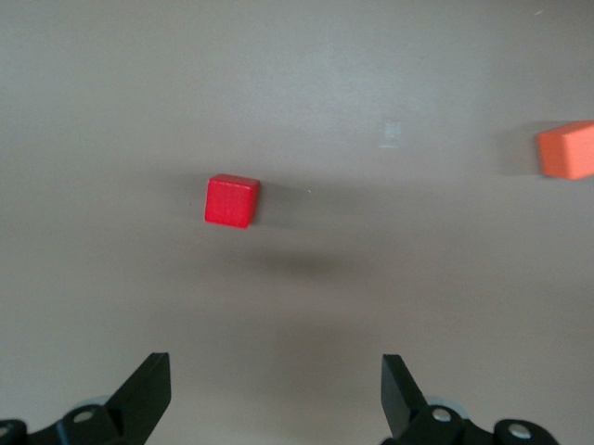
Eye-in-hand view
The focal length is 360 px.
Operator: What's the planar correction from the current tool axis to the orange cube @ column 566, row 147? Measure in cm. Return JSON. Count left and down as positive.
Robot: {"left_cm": -28.4, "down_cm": -12.5}
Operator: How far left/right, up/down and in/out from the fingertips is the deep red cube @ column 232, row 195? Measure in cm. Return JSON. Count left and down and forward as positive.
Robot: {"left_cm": 6.3, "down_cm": -7.6, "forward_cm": 23.0}
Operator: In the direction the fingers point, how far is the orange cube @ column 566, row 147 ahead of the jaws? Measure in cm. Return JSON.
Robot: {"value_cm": 21.4}
